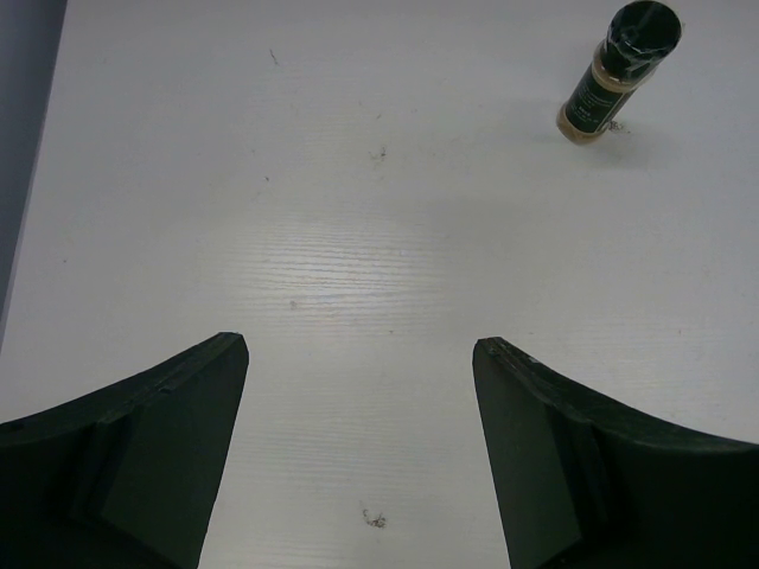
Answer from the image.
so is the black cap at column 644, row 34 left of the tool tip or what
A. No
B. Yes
A.
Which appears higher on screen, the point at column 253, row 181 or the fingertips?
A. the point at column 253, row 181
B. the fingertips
A.
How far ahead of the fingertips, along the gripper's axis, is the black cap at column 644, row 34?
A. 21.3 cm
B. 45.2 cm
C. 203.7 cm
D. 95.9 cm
A.
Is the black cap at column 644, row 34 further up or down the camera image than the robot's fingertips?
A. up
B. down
A.
